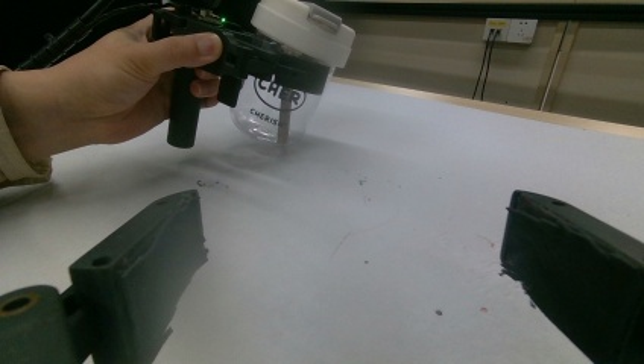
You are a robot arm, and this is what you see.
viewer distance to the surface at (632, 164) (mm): 276
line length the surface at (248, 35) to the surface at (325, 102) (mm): 208
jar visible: yes
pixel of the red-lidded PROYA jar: no red-lidded PROYA jar visible
